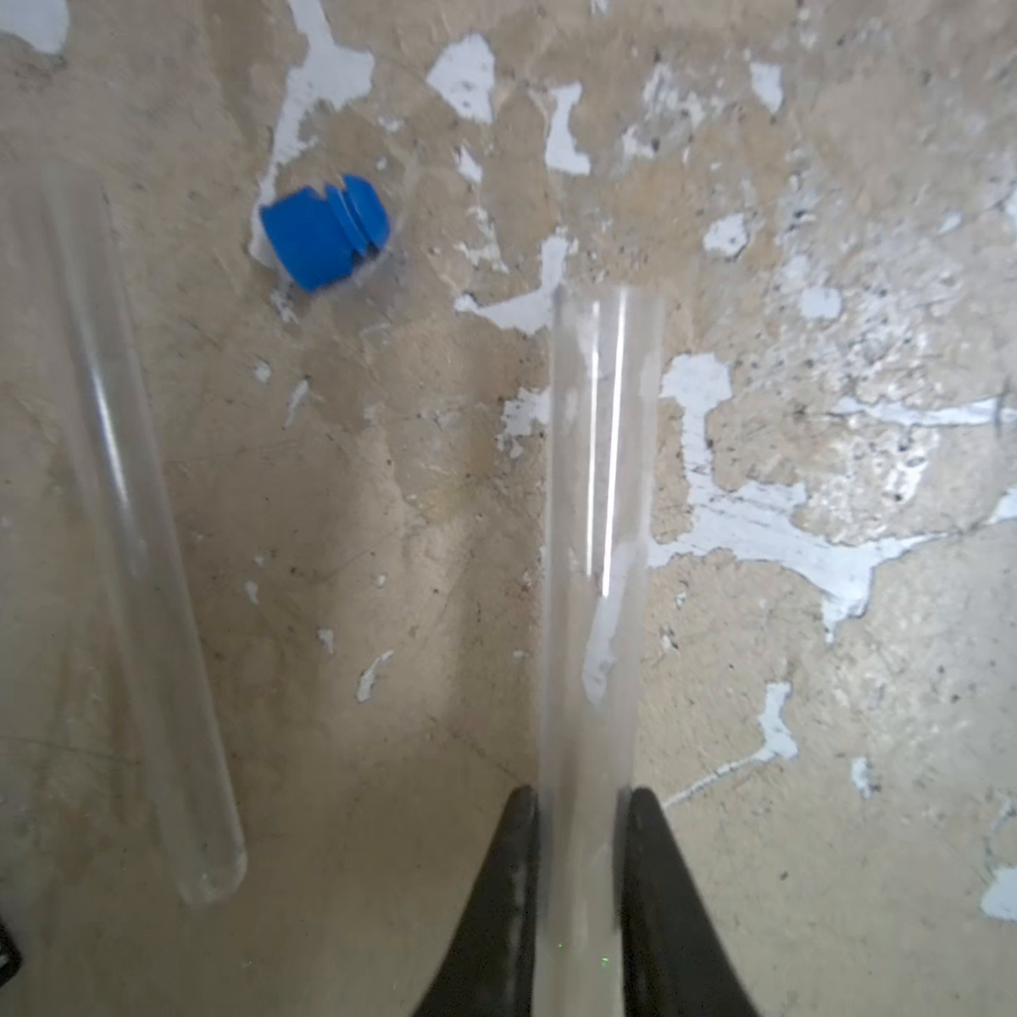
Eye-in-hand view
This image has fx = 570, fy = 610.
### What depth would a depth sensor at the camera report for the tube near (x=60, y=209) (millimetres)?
125

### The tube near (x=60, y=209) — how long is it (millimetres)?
162

